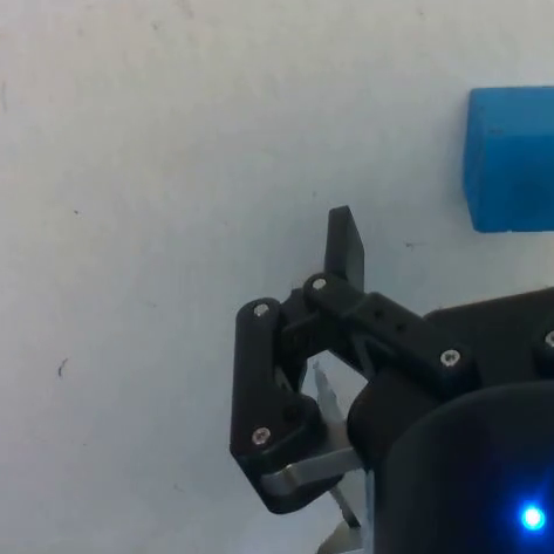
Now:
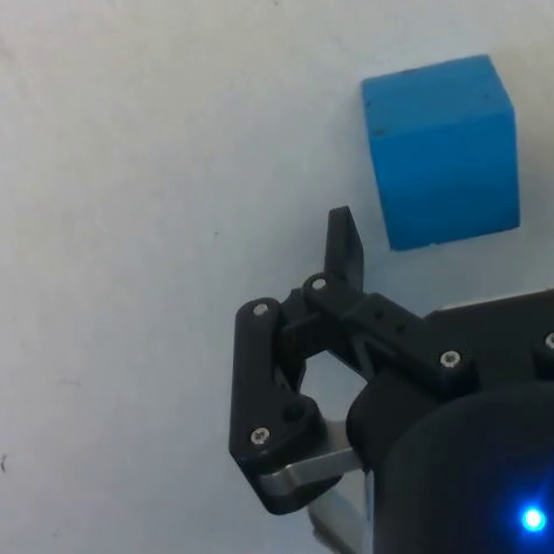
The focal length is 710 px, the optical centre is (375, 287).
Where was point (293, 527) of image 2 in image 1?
hidden
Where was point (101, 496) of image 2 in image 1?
[143, 412]
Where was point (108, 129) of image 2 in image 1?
[254, 90]
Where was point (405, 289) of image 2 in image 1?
[458, 271]
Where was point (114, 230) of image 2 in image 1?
[232, 175]
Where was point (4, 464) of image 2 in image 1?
[62, 368]
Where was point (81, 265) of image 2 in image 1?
[194, 201]
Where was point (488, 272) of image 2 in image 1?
[531, 269]
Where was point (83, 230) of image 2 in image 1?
[206, 171]
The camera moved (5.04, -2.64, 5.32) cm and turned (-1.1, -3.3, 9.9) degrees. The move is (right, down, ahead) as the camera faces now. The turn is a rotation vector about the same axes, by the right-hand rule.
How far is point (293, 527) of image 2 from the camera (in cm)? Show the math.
Match in image 1: hidden, so can't triangulate
Depth ≈ 43.3 cm
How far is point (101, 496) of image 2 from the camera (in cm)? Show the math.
Match in image 1: (143, 412)
Lens distortion: small
Corrected for the turn = (143, 412) rotated by (1.1, 3.3, -9.9) degrees = (211, 430)
Parallax in x = 211 - 101 = 110 px
Pixels from centre = 211 - 375 = -164 px
Depth = (focal length * move right - pixels from centre * move ahead) / parallax = (710 * 5.04 - (-164) * 5.32) / 110 = (3578.4 - (-872.48)) / 110 = 4450.88 / 110 = 40.5 cm
